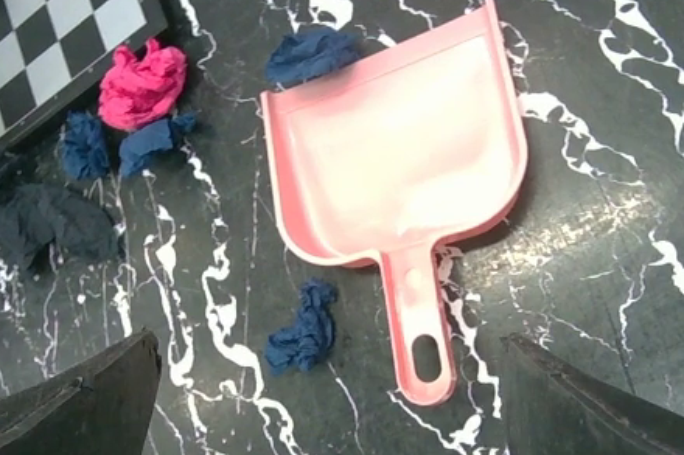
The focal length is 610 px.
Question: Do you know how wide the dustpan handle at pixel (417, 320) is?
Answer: Approx. 2.7cm.

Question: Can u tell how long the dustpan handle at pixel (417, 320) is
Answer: Approx. 7.9cm.

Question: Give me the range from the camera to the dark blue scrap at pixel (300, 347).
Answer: Approx. 33.6cm.

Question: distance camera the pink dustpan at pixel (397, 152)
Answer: Approx. 34.6cm.

